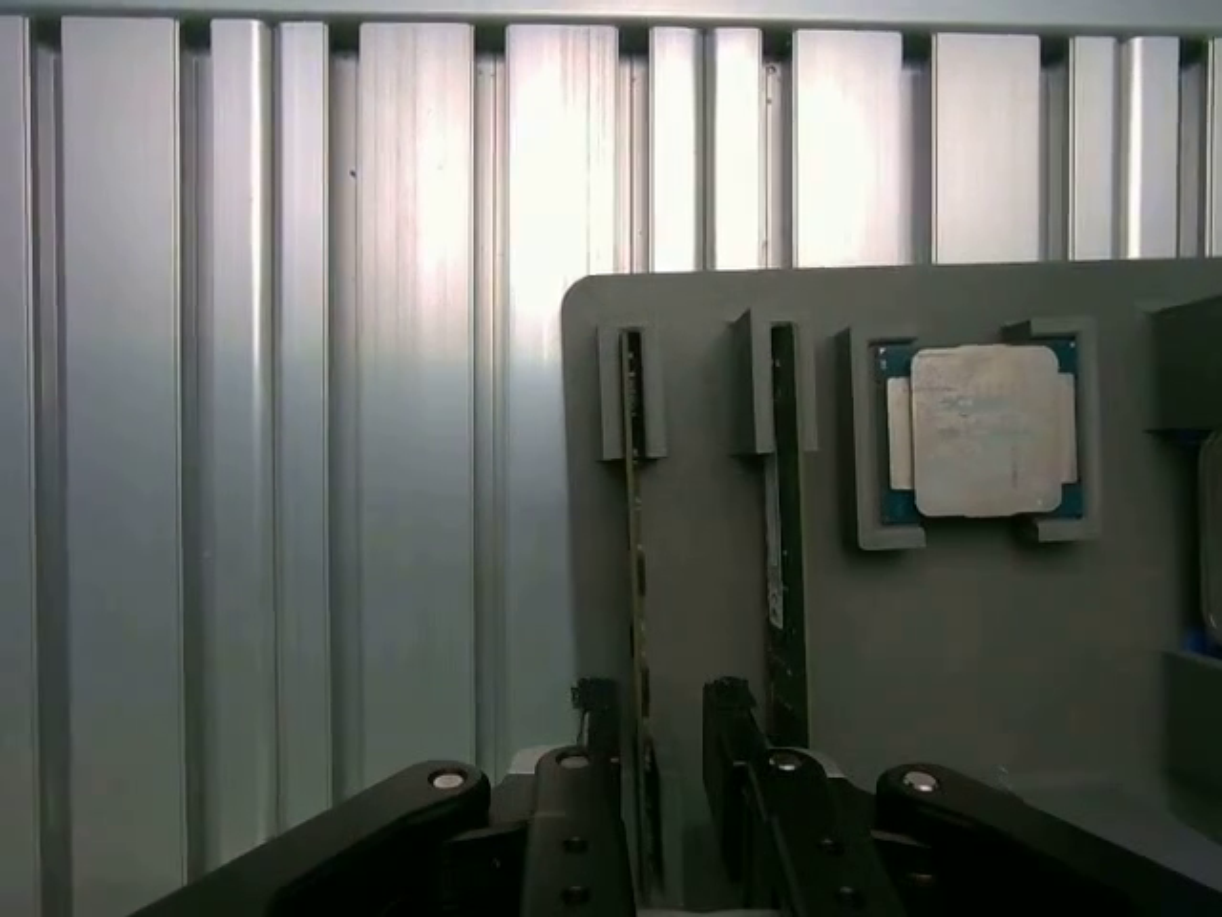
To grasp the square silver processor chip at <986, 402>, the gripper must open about 0.04 meters.
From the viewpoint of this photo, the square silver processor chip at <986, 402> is 0.19 meters away.
